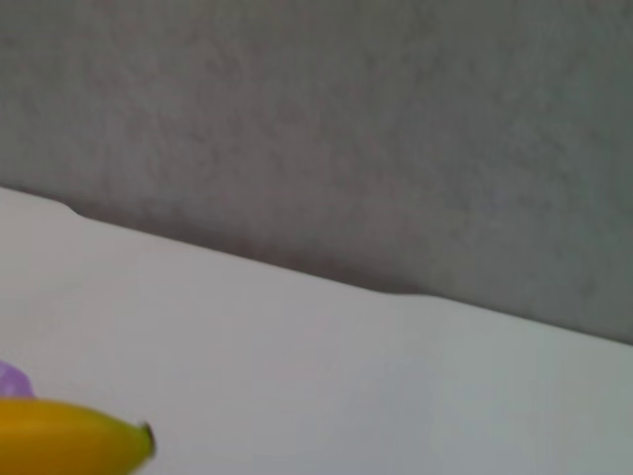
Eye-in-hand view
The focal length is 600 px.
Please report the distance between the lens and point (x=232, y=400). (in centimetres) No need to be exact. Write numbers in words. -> Thirty-seven centimetres
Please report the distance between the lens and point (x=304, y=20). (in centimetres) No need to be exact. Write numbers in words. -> Fifty-one centimetres
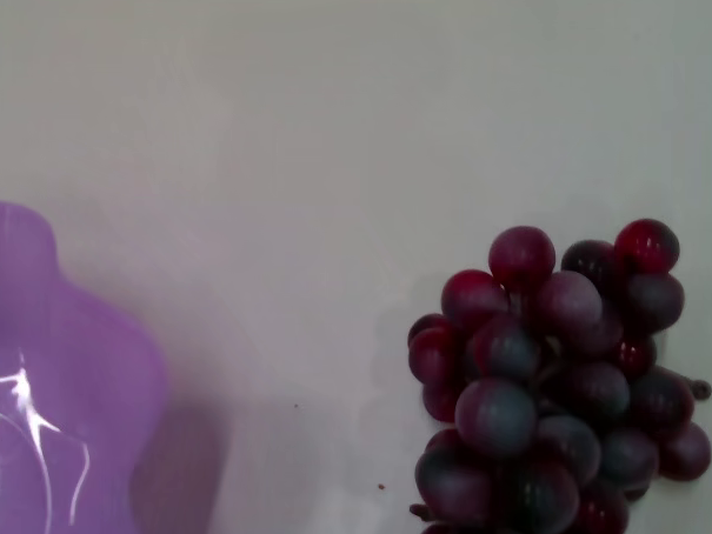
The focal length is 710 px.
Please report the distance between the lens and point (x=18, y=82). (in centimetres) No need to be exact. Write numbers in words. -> Thirty-five centimetres
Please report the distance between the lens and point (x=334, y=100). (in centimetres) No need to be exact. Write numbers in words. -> Thirty-two centimetres
